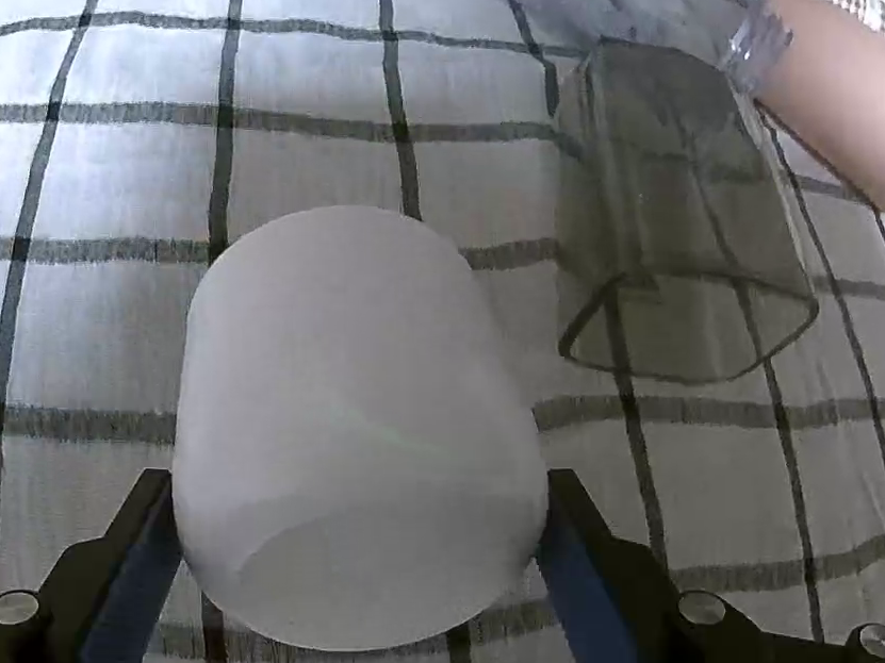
**Question:** How wide does the hand have to open to take the frosted white cup @ 361,476?
**Answer:** 5.5 centimetres.

**Question:** Estimate the distance between the camera and the frosted white cup @ 361,476.
**Answer:** 8.5 centimetres.

